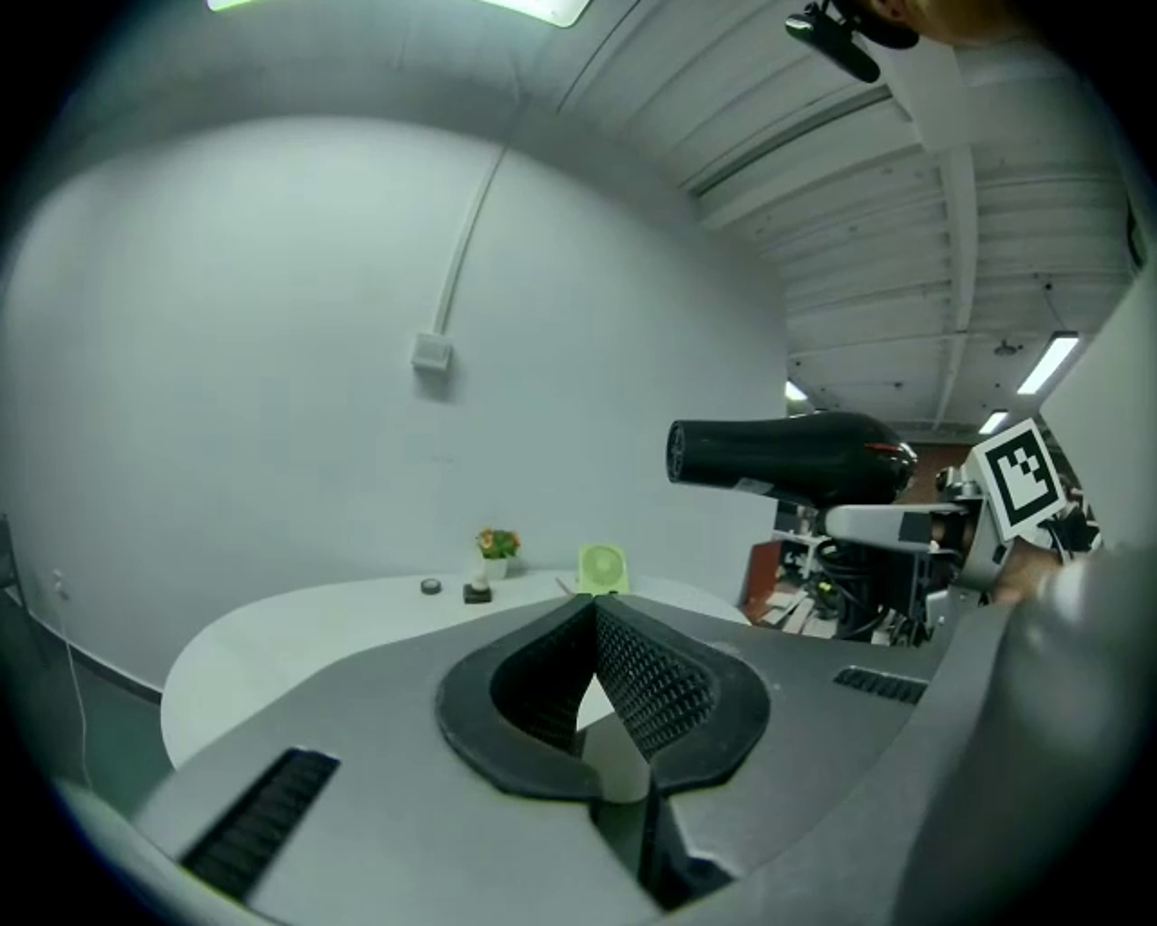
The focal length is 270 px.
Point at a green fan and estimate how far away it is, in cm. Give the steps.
Pixel: (602, 568)
Endpoints: (577, 568), (626, 568)
Size in the image = 626 − 577 = 49 px
True size ≈ 13.2 cm
Depth = focal length × true size / size in the image = 270 × 13.2 / 49 = 72.7 cm
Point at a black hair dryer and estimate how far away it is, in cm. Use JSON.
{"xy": [787, 453], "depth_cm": 16.2}
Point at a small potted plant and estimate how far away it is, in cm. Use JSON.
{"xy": [496, 547], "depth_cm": 67.5}
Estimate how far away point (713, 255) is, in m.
1.10
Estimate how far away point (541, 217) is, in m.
0.71
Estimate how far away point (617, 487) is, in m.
0.93
